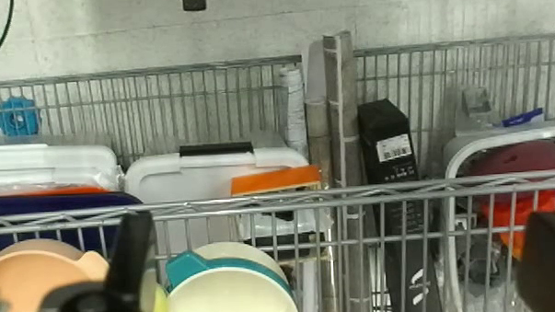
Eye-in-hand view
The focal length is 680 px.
The surface at 56,84 has a depth from the camera of 1.25 metres.
Checking the surface at 231,202 against the surface at 429,169, the one with less depth is the surface at 231,202.
In this photo, of the surface at 514,17 and the surface at 41,190, the more distant one is the surface at 514,17.
Looking through the camera, the surface at 93,61 is about 1.26 metres away.
The surface at 225,187 appears at a camera distance of 1.05 metres.
Straight-line distance, the surface at 93,61 to the surface at 41,190: 0.36 metres.
